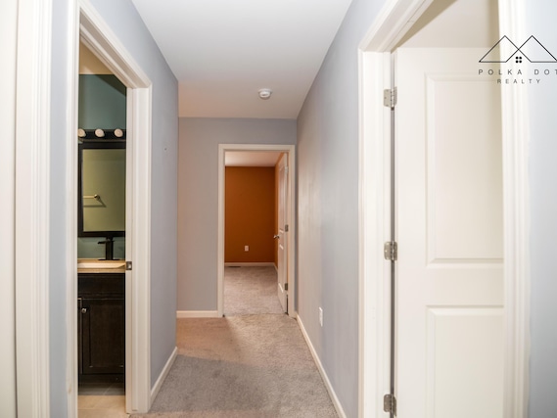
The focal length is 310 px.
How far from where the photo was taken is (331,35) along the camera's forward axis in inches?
79.9

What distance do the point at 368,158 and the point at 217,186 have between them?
250 cm

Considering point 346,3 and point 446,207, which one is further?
point 346,3

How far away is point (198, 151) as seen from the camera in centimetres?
368

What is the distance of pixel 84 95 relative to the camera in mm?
2446

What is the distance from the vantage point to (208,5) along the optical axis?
1.69 meters

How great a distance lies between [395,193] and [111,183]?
2.16 m

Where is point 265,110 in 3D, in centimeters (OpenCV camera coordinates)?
(-15, -112, 347)

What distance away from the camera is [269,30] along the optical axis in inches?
76.8

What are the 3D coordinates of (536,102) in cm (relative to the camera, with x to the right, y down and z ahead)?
(51, -21, 63)

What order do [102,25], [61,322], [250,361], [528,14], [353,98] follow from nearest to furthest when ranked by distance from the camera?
[528,14], [61,322], [102,25], [353,98], [250,361]

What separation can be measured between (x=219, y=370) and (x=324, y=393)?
0.83 metres

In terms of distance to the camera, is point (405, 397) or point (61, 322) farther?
point (405, 397)

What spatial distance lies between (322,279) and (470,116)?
4.89 feet

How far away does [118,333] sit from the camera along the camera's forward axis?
2.07 metres

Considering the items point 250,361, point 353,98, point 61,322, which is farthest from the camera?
point 250,361

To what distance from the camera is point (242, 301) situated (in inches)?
171

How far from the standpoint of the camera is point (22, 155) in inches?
33.6

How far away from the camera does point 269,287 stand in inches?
207

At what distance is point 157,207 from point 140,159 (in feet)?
1.22

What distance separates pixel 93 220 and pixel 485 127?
105 inches

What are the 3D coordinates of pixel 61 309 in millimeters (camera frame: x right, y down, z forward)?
(-729, 338, 999)

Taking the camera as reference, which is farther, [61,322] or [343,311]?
[343,311]
